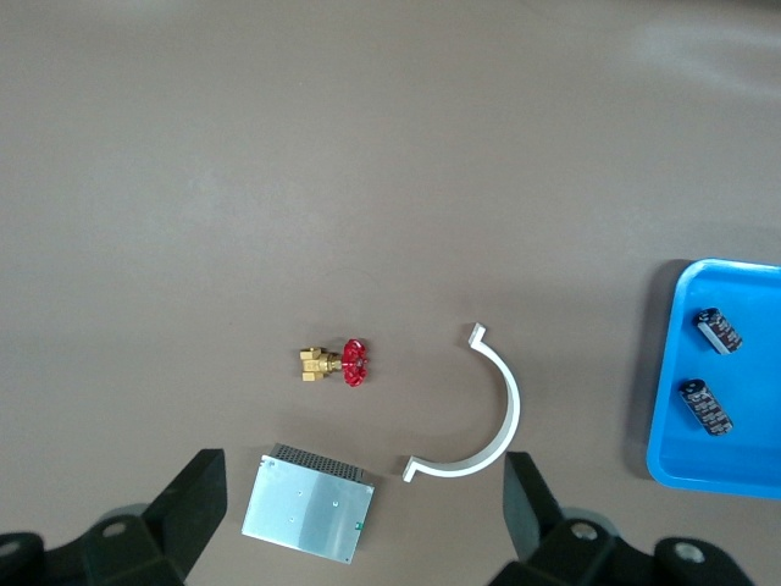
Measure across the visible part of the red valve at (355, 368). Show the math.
Physical size: about 5.0 cm
Edge pixels: (355, 340), (355, 386)
Size in pixels = 386 - 340 = 46 px
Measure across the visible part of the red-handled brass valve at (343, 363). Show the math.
Physical size: about 7.1 cm
Edge pixels: (303, 363), (366, 363)
Size in pixels = 366 - 303 = 63 px
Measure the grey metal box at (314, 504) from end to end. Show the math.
Physical size: about 12.7 cm
Edge pixels: (254, 487), (364, 518)
Size in pixels = sqrt((364 - 254)^2 + (518 - 487)^2) = 114 px
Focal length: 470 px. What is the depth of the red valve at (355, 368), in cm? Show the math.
Depth = focal length * physical size / size in pixels = 470 * 5.0 / 46 = 51.1 cm
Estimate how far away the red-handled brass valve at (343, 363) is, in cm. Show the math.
Depth = focal length * physical size / size in pixels = 470 * 7.1 / 63 = 53.0 cm
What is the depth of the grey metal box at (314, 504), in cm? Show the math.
Depth = focal length * physical size / size in pixels = 470 * 12.7 / 114 = 52.4 cm
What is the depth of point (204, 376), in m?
0.55
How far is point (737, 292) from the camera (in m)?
0.54
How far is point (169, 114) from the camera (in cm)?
52.2
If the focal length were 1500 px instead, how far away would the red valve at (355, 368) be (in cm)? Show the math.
Depth = focal length * physical size / size in pixels = 1500 * 5.0 / 46 = 163.0 cm
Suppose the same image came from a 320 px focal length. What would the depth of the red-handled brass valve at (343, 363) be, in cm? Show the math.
Depth = focal length * physical size / size in pixels = 320 * 7.1 / 63 = 36.1 cm
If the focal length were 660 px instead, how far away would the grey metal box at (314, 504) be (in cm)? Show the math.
Depth = focal length * physical size / size in pixels = 660 * 12.7 / 114 = 73.5 cm
